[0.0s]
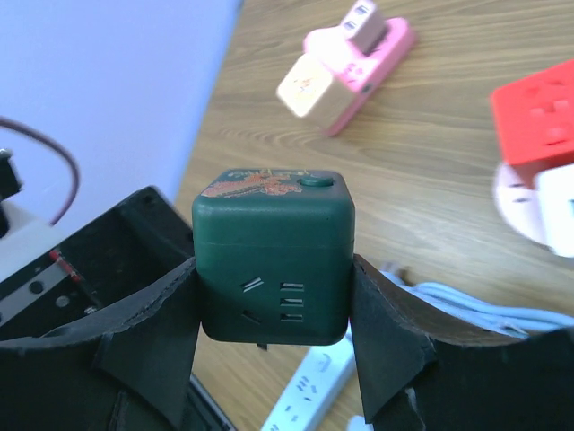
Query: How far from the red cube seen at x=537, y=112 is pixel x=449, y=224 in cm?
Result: 13.3
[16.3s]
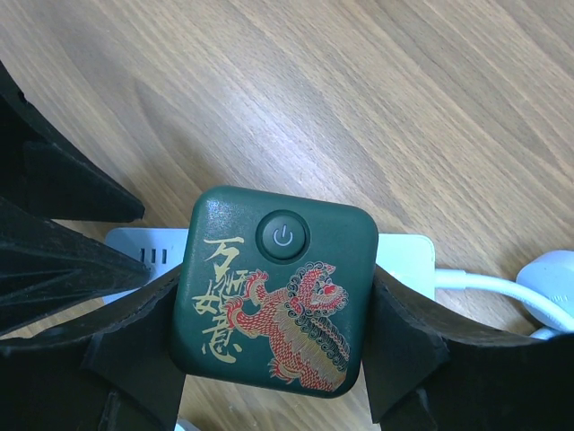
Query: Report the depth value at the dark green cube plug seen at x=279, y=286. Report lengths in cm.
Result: 10.1
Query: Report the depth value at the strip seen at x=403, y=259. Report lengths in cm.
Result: 16.6
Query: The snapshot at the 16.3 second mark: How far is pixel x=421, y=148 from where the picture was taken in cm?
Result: 20.1
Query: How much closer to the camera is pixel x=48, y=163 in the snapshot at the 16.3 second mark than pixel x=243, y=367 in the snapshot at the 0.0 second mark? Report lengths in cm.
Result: 31.8
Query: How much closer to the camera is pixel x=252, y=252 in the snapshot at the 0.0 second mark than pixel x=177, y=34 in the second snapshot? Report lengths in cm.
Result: 10.8
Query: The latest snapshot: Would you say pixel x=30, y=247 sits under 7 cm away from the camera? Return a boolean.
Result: False
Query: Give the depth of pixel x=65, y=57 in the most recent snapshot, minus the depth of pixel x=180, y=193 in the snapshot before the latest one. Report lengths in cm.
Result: -47.9
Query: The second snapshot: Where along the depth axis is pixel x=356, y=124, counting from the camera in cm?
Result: 20.7
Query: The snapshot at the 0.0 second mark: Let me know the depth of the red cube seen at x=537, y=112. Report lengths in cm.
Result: 22.4
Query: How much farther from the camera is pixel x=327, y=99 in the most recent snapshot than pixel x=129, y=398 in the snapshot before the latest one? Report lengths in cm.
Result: 13.2
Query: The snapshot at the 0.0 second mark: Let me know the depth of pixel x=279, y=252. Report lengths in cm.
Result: 11.9
